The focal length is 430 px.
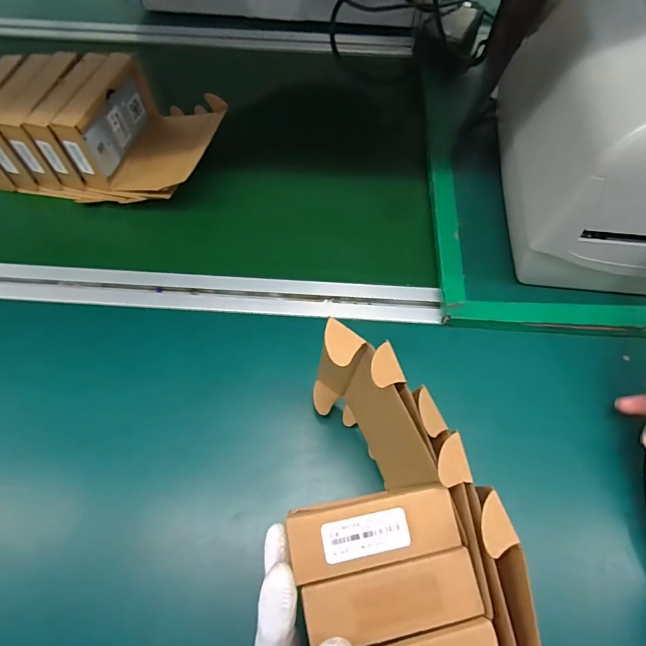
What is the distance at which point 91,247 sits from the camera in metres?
0.481

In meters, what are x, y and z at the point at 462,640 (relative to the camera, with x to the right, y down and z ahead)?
(0.060, 0.137, 0.184)

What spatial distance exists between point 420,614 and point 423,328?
0.842ft

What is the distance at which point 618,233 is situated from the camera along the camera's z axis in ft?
1.115

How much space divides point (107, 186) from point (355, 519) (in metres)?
0.434

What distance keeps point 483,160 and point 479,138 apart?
0.104 ft

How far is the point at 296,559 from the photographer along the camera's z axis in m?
0.190

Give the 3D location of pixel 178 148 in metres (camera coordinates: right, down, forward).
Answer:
(-0.159, -0.192, 0.470)

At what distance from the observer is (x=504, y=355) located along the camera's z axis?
393mm

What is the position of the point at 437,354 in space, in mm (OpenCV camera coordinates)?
(109, 30, 407)

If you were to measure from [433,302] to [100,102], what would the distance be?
0.385m

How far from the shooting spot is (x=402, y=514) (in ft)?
0.655

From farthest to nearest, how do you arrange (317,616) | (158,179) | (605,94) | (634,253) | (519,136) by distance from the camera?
1. (158,179)
2. (519,136)
3. (634,253)
4. (605,94)
5. (317,616)

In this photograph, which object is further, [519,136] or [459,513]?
[519,136]

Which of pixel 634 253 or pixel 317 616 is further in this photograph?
pixel 634 253

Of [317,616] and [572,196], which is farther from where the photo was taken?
[572,196]

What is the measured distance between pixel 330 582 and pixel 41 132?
45.6 centimetres

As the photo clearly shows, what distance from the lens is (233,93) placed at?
28.62 inches

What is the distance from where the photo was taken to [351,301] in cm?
42.9

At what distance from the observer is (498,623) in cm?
18.6

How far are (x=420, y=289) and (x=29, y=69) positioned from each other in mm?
465

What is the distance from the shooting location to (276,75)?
73.4 cm

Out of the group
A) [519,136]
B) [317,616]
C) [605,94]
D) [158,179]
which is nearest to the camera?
[317,616]
